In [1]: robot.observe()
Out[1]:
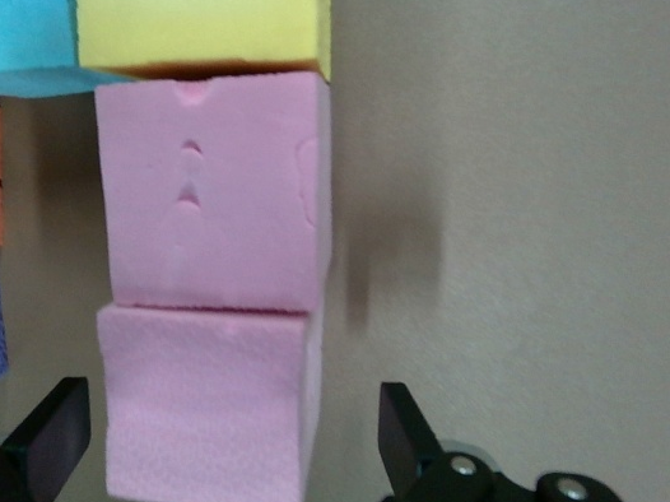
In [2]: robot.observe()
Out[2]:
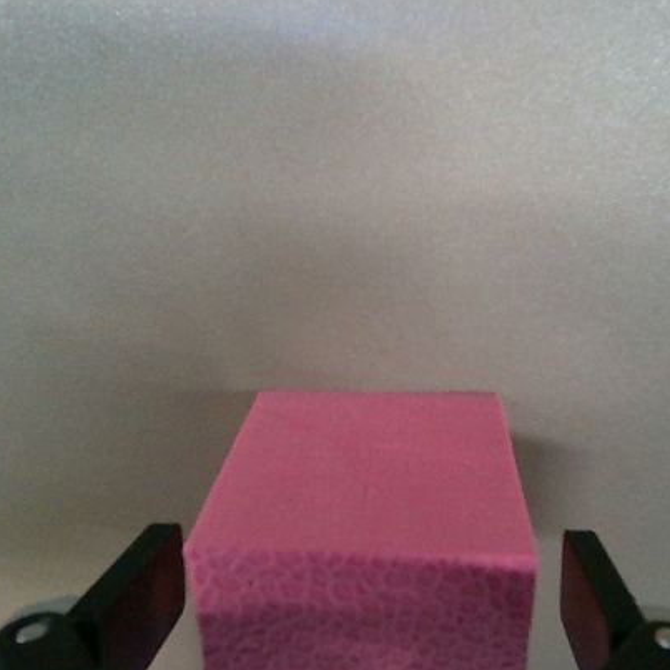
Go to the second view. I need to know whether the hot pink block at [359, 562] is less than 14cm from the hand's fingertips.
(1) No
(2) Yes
(2) Yes
